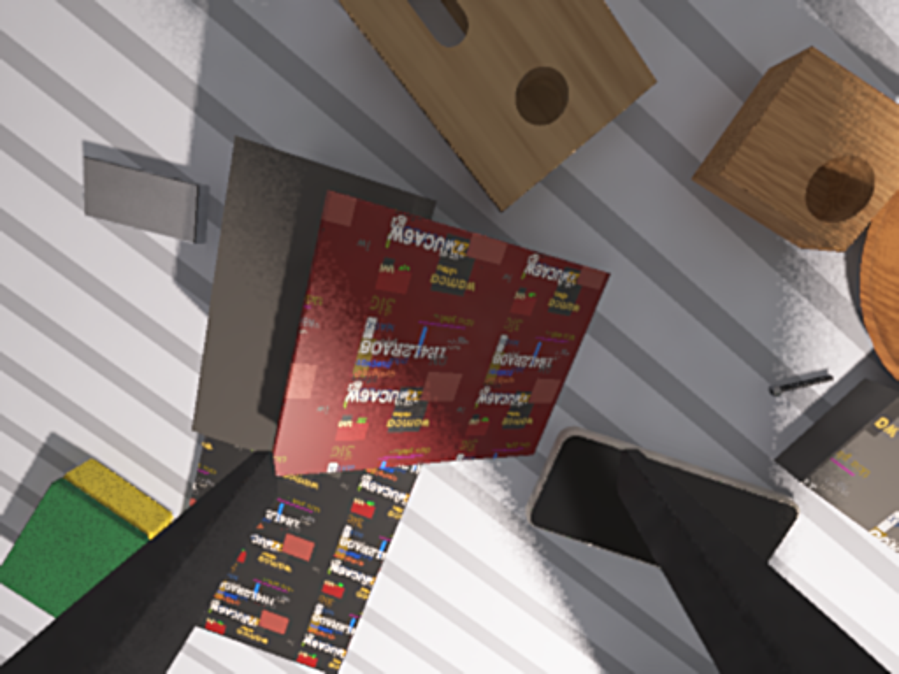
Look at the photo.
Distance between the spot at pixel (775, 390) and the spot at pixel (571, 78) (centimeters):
18.4
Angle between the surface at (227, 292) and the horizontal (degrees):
0
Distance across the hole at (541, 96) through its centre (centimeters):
2.2
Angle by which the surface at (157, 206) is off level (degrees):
0
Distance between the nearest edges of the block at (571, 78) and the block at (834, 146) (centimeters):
4.2
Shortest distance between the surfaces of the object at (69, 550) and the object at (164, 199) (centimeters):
15.4
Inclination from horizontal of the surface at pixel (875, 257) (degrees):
25
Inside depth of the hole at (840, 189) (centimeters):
2.5
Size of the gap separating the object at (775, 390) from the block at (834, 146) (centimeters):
6.7
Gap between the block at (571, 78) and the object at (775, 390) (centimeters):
15.8
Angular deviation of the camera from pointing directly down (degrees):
16
